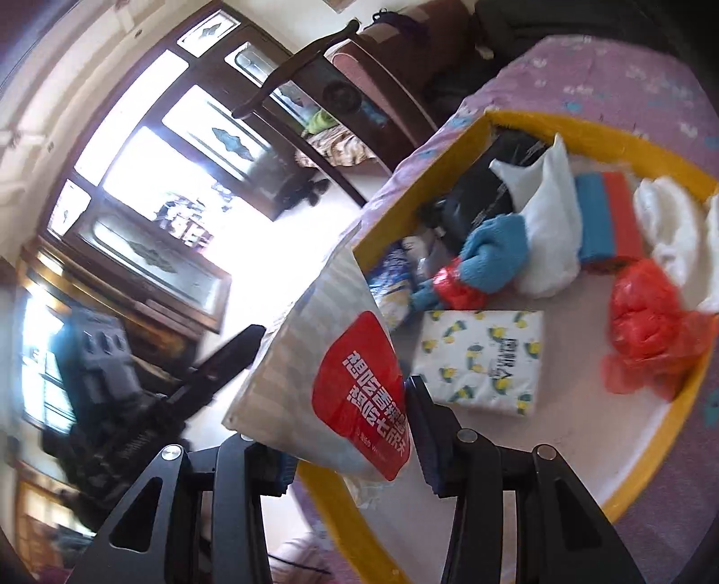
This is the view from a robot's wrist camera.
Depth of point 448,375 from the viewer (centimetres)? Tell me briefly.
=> Relative to the camera, point 448,375 sits at a depth of 12.9 centimetres.
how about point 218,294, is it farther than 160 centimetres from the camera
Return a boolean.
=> true
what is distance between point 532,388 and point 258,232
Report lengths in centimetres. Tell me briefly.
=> The distance of point 532,388 from point 258,232 is about 327.9 centimetres.
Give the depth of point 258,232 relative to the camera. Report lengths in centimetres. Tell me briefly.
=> Measured from the camera, point 258,232 is 300.1 centimetres away.
